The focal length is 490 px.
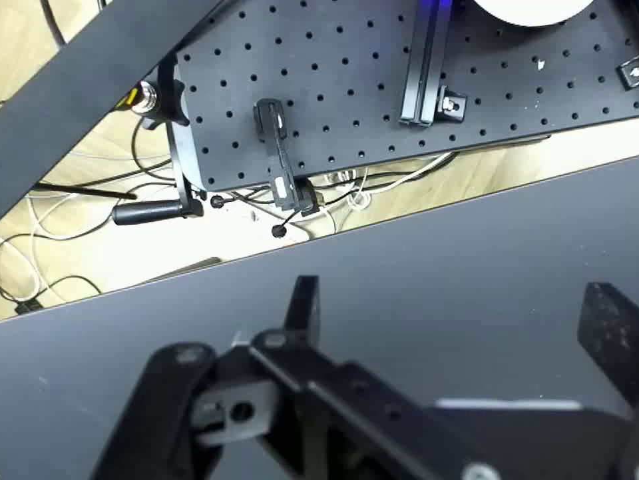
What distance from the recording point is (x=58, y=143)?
469mm

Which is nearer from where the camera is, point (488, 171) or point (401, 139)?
point (401, 139)

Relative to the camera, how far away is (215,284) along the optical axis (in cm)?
45.9

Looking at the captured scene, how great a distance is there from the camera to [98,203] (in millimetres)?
1412

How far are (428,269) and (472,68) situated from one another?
0.660 feet

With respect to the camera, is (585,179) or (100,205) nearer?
(585,179)

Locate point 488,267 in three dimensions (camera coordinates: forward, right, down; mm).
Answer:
(468, 166, 27)

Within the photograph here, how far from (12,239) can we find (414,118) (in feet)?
4.49

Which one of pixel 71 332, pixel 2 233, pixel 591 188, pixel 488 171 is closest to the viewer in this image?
pixel 591 188

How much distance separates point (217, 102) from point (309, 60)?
0.327 feet

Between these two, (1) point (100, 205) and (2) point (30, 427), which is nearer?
(2) point (30, 427)

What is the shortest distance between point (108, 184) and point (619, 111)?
1276 millimetres

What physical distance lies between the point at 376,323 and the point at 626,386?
0.36m

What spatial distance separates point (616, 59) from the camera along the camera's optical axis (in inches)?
17.82

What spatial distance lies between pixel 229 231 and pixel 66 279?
0.48m

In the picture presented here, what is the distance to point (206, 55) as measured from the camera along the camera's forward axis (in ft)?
1.60

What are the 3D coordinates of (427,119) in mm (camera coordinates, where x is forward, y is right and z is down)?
(454, 102, -114)

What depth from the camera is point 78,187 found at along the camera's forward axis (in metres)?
1.38

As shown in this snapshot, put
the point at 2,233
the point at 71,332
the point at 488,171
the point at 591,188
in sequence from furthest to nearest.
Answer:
the point at 2,233
the point at 488,171
the point at 71,332
the point at 591,188

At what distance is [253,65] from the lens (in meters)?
0.48

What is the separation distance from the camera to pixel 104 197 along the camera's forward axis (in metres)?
1.41

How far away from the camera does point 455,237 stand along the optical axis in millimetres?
463

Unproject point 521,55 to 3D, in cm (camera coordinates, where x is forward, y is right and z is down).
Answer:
(46.0, 19.6, -18.0)
